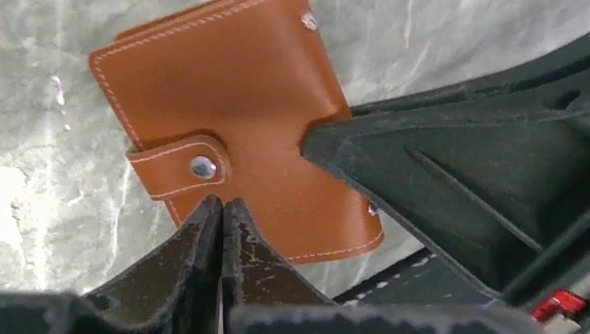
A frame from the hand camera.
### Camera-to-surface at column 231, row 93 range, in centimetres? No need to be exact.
approx. 18 cm

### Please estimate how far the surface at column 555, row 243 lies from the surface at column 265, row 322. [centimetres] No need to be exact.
approx. 14 cm

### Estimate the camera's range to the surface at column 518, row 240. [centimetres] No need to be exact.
approx. 17 cm

